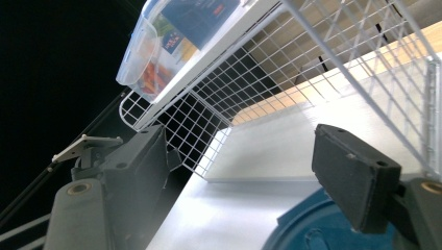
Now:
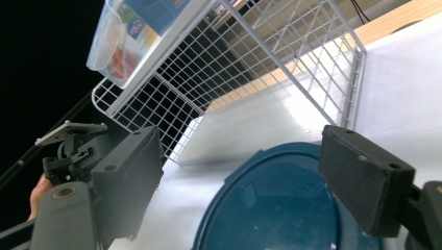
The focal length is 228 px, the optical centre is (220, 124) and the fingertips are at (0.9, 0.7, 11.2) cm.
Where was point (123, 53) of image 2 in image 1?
[156, 68]
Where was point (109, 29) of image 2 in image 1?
[143, 43]
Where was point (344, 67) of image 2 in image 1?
[416, 78]
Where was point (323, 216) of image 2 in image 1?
out of view
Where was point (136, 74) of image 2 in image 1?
[169, 90]
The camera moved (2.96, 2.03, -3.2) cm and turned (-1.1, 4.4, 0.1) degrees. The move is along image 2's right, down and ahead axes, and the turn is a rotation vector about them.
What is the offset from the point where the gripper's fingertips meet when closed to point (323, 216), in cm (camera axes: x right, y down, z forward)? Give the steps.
In image 1: out of view, so can't triangulate
Estimated depth ≈ 12.3 cm
Right of the camera = (x − centre x) × depth ÷ focal length = (323 − 220) × 12.3 ÷ 228 = 5.6 cm
Down from the camera = (y − centre y) × depth ÷ focal length = (216 − 124) × 12.3 ÷ 228 = 5.0 cm
Offset = (right, down, depth) − fingertips = (5.6, 5.0, 12.3) − (0.9, 0.7, 11.2) = (4.7, 4.3, 1.1) cm
Between the fingers? no
